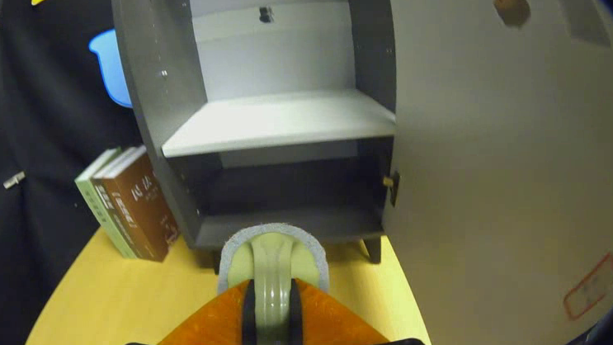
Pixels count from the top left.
From the lens, the grey cabinet at pixel 267,121 is about 17.0 inches away.
From the lens, the yellow tabletop at pixel 111,311 is about 14.4 inches away.
In this image, the depth of point 129,66 is roughly 10.5 inches.
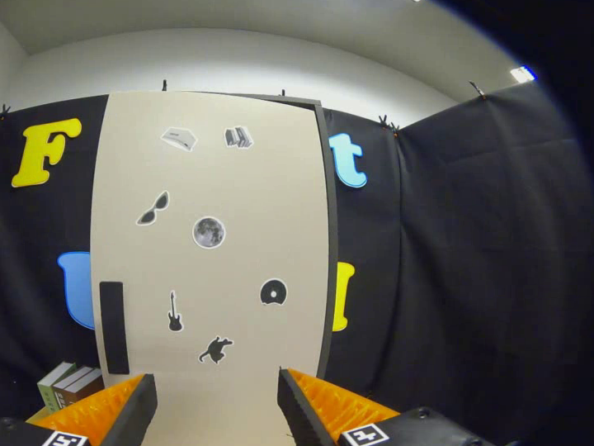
From the lens, point 400,117 is about 55.2 inches away.
From the lens, point 102,76 is about 30.3 inches away.
In this image, the depth of point 404,198 is roughly 50.4 inches.
